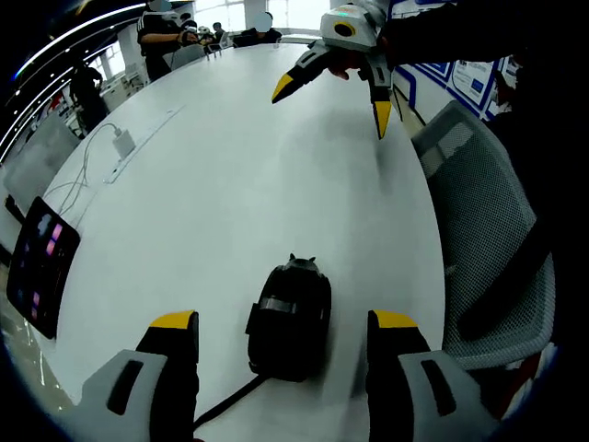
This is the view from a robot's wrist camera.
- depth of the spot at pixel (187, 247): 20.8 centimetres
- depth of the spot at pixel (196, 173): 27.0 centimetres
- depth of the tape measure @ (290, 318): 9.4 centimetres
